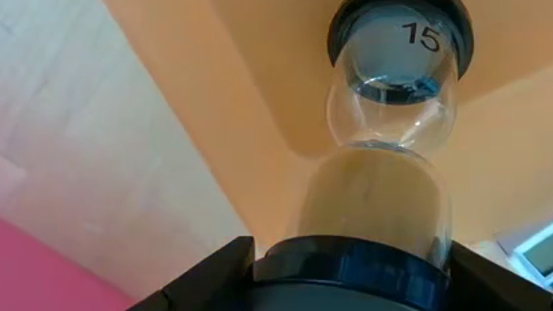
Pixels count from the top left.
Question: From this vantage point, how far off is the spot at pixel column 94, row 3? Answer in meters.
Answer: 0.155 meters

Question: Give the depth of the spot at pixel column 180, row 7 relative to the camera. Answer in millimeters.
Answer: 156 millimeters

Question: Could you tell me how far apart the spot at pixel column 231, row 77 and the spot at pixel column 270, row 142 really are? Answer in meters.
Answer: 0.031 meters

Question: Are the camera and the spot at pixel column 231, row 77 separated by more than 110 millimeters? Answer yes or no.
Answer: Yes

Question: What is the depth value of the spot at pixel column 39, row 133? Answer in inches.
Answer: 6.9 inches

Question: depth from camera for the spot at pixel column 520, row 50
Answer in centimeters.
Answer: 16.4 centimeters

